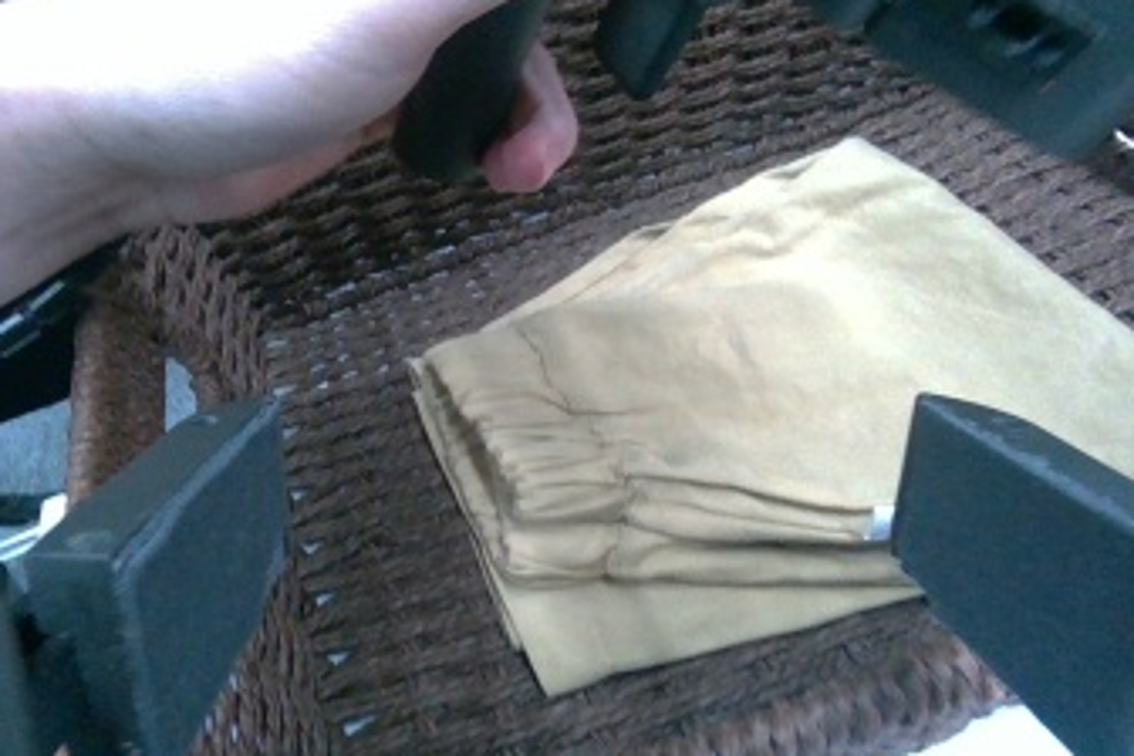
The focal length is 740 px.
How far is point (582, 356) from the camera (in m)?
0.264
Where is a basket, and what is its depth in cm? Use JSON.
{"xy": [383, 700], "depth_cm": 22.9}
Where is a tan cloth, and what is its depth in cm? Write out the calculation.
Pixel: (669, 416)
Edge pixels: (458, 490), (1094, 307)
Apparent span = √((1094 - 458)² + (490 - 307)²) = 662 px
Actual span ≈ 21.9 cm
Distance = focal length × actual span / apparent span = 740 × 21.9 / 662 = 24.5 cm
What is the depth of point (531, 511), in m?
0.212
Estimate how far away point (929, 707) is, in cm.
10.6
